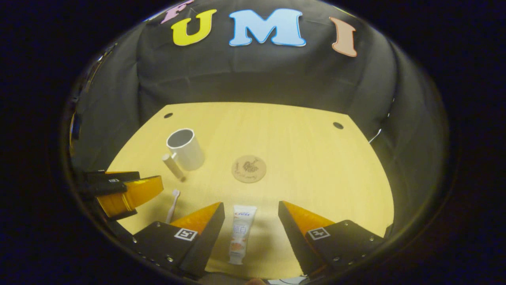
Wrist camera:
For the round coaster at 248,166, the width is 9 centimeters.
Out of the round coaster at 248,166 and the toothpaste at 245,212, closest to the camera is the toothpaste.
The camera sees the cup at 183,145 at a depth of 25 centimeters.
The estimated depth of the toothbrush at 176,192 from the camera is 26 centimeters.
